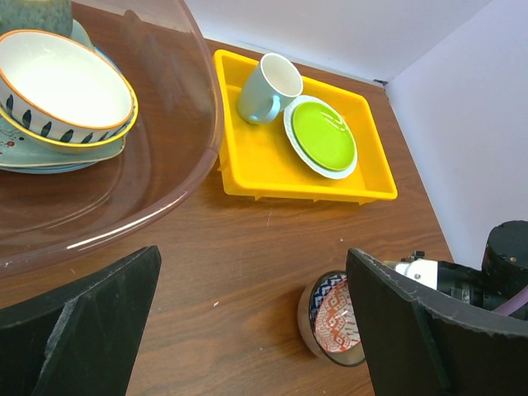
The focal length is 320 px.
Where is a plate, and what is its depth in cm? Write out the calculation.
Pixel: (322, 131)
Edges: (300, 103), (346, 167)
Span in the image = sqrt((346 - 300)**2 + (167 - 103)**2) = 79 px
Real span ~ 15.2 cm
Depth = focal length * real span / span in the image = 320 * 15.2 / 79 = 61.6 cm
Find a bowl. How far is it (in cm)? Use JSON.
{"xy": [61, 90], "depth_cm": 28.1}
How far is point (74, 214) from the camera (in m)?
0.372
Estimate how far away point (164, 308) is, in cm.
38.8
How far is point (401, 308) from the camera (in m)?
0.088
